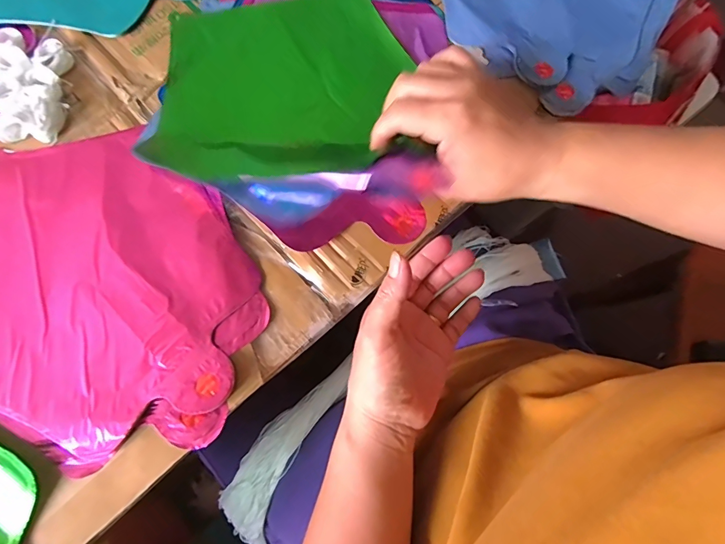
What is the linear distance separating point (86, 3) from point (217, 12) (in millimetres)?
126

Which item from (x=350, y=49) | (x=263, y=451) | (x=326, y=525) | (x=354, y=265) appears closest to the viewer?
(x=326, y=525)

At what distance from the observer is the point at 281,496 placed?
431mm

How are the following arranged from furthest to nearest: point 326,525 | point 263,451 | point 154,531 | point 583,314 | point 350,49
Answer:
point 583,314
point 154,531
point 263,451
point 350,49
point 326,525

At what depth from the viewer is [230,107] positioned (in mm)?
324

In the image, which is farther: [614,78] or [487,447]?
[614,78]

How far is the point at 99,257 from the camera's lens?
30.0cm

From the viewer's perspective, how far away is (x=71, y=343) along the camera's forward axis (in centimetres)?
28.4

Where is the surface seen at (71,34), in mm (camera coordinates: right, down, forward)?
(-257, -210, 359)

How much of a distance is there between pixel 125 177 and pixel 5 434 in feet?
0.63

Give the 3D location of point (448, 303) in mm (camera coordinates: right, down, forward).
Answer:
(68, 25, 329)

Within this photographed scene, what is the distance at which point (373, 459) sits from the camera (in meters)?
0.26

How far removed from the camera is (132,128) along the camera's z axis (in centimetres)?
33.0

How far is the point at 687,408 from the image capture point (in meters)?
0.18

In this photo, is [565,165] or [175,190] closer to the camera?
[565,165]

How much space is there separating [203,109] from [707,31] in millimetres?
764

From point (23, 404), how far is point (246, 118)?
9.97 inches

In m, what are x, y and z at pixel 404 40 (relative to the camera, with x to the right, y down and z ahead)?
(0.036, -0.201, 0.355)

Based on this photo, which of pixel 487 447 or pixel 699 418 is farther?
pixel 487 447

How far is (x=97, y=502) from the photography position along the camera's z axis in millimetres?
266

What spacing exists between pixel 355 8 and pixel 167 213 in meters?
0.24

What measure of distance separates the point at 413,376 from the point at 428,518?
0.307ft

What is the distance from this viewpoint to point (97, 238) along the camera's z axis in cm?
30.4
